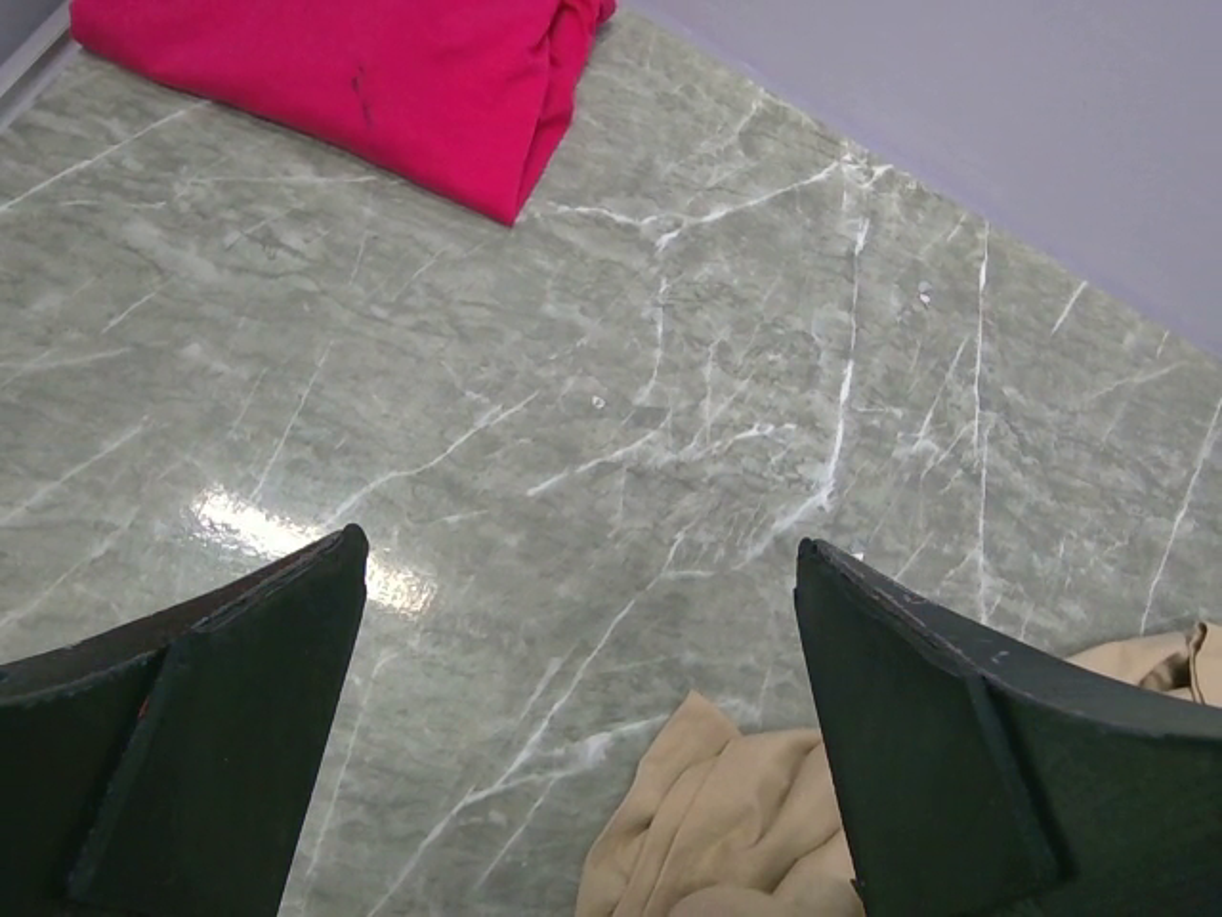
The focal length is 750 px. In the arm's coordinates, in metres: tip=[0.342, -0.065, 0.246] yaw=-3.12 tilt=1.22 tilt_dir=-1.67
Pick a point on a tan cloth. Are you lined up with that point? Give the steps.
Tan cloth: at (722, 830)
Going straight down, the gripper lands at: (441, 642)
Error right in the image ≈ 0.134 m
Error up in the image ≈ -0.084 m
Image right, in the arm's axes = (cos(yaw), sin(yaw)) = (cos(-3.12), sin(-3.12)) = (-1.000, -0.022)
Image up, in the arm's axes = (-sin(yaw), cos(yaw)) = (0.022, -1.000)
Move = error right × image right + error up × image up = 0.134 × (-1.000, -0.022) + (-0.084) × (0.022, -1.000) = (-0.136, 0.081) m
Goal = tip + move = (0.342, -0.065) + (-0.136, 0.081) = (0.206, 0.016) m
Length of the move = √((-0.136)² + 0.081²) = 0.158 m
Lined up (within 0.02 m)? 0.158 ≥ 0.02, so no
